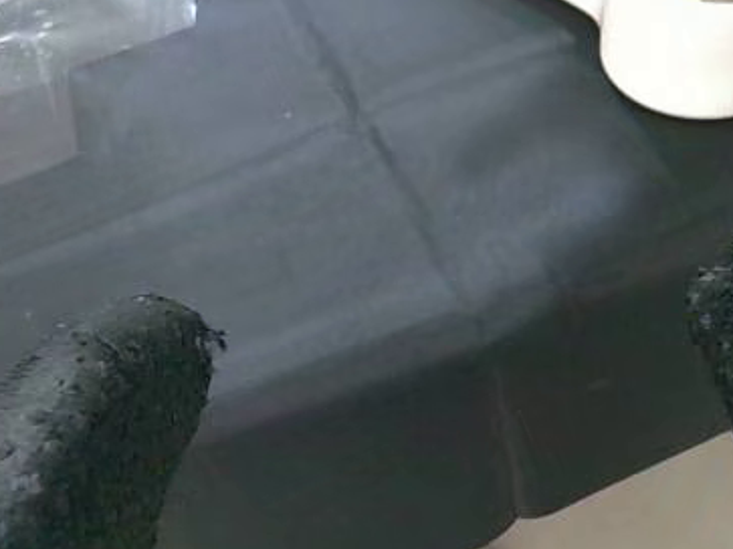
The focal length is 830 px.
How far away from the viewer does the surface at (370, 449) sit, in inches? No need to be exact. ~8 inches.
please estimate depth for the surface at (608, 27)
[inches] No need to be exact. ~8 inches.
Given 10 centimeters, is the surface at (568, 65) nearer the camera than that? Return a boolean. False
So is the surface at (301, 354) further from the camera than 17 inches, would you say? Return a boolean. False
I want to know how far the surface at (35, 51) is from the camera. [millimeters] ~279 millimeters.
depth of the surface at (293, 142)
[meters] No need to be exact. ~0.23 meters.
